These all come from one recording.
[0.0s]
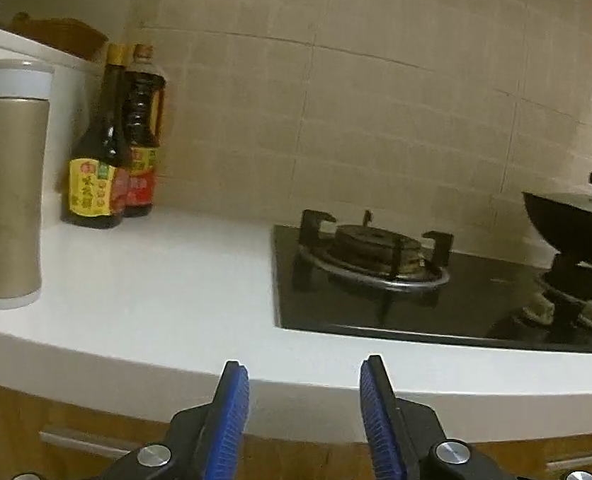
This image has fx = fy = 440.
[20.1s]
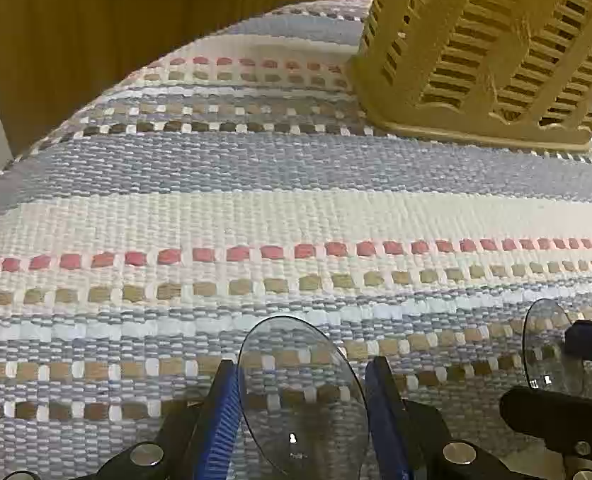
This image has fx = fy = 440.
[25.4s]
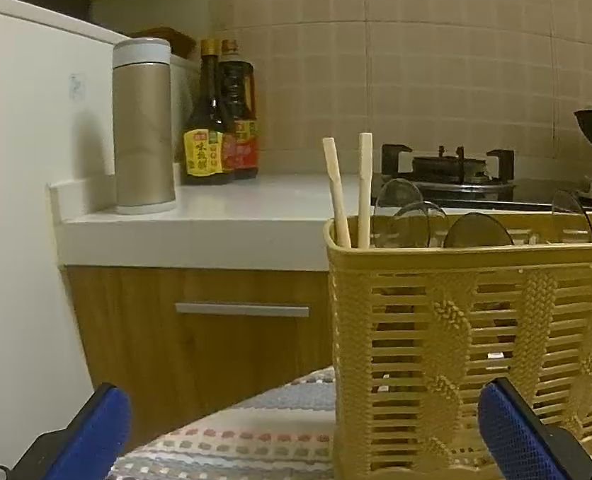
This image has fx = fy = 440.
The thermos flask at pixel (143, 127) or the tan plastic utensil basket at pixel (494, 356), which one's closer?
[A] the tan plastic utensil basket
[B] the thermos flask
A
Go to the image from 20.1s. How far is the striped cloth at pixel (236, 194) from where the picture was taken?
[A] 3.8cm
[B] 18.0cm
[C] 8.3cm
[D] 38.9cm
B
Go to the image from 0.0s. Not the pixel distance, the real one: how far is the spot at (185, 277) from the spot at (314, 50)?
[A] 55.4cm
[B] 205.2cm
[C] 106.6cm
A
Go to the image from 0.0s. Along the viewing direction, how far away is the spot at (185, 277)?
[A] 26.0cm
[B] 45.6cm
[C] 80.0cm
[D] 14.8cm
B
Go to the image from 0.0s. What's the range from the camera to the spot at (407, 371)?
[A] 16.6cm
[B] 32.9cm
B
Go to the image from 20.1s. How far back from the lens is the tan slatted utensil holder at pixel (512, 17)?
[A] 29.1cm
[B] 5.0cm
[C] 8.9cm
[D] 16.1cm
D
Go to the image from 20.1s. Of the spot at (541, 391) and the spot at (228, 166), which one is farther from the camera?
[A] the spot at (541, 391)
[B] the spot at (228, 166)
B
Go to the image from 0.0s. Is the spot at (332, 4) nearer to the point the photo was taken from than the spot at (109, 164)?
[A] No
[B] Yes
A
